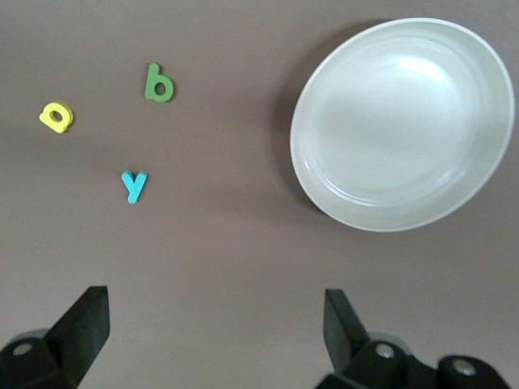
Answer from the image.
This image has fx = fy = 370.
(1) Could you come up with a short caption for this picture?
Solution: Colorful letters beside a white plate
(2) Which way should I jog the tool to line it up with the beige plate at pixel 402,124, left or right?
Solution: Right
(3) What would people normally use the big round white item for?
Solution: Serving food
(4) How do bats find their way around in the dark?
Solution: Many bats use echolocation, making high-pitched sounds and listening for the echoes.
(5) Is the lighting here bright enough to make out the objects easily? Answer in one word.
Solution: Yes
